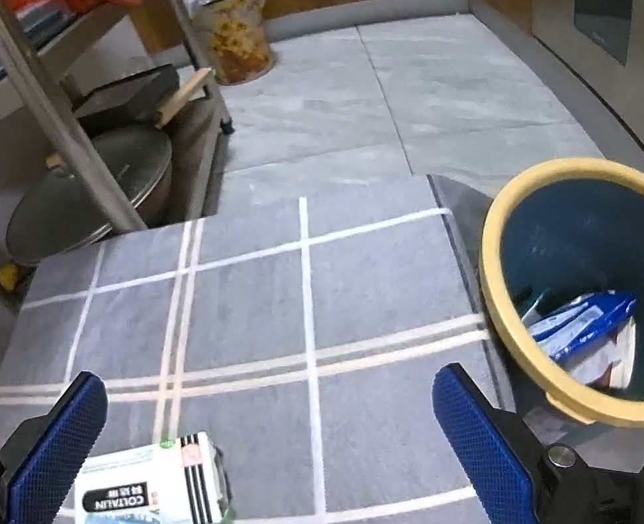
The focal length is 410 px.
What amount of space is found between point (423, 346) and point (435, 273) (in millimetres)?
68

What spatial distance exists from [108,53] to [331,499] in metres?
1.316

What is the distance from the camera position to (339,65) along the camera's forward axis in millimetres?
1108

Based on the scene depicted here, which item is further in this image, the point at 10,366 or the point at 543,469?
the point at 10,366

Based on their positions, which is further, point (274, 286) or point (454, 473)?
point (274, 286)

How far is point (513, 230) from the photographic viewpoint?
345 mm

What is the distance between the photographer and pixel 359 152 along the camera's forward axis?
0.831m

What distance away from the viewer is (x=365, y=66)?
3.521ft

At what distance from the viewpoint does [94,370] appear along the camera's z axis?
33.8 cm

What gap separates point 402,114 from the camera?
890mm

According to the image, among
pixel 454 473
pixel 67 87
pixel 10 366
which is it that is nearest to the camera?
pixel 454 473

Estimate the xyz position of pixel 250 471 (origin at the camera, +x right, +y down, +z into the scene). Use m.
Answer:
(-0.048, 0.151, 0.264)

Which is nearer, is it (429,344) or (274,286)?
(429,344)

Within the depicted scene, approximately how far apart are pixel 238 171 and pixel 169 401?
64.5 centimetres

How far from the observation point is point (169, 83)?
74.1 centimetres

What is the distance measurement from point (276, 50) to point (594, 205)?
1.216m

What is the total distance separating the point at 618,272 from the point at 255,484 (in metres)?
0.434

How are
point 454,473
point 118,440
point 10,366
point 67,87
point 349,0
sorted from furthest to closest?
point 349,0 → point 67,87 → point 10,366 → point 118,440 → point 454,473

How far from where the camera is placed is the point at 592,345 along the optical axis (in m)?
0.343

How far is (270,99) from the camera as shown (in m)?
1.051

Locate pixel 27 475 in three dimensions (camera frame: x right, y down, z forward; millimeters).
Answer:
(-57, 43, 57)

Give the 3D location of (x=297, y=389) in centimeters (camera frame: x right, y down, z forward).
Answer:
(-1.7, 9.7, 30.0)

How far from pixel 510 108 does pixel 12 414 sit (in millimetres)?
1066
